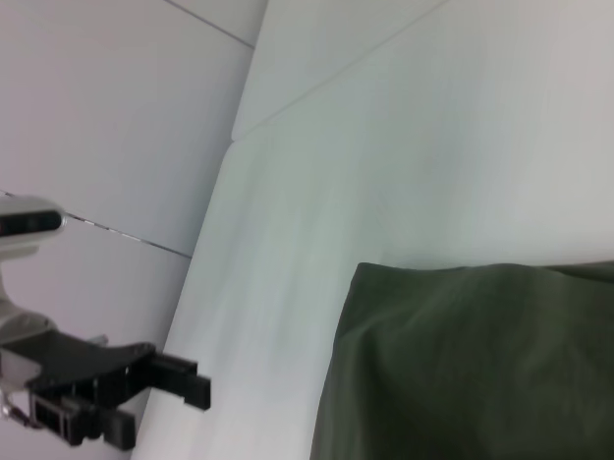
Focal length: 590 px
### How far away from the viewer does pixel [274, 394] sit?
589 mm

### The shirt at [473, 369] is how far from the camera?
345 mm

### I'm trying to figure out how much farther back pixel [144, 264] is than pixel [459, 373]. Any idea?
693 mm

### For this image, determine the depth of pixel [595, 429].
275 mm

